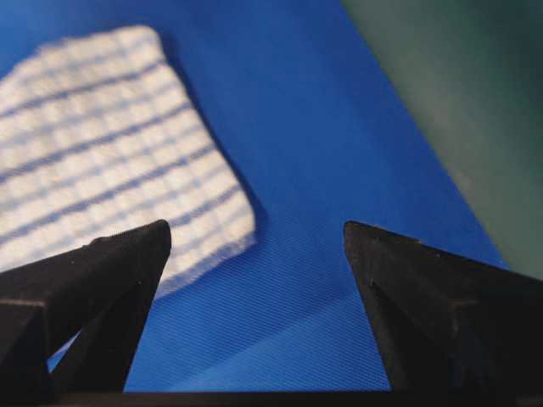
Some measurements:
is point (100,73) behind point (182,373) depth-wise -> Yes.
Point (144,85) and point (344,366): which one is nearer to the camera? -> Point (344,366).
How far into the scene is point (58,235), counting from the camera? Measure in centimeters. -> 24.4 cm.
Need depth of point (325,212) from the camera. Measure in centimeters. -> 26.8 cm.
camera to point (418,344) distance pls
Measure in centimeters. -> 12.4 cm.
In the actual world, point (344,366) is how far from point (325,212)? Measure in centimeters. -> 7.3 cm.
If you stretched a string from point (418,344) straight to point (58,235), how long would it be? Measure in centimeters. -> 17.5 cm.
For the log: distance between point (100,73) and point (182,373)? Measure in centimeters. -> 15.4 cm.
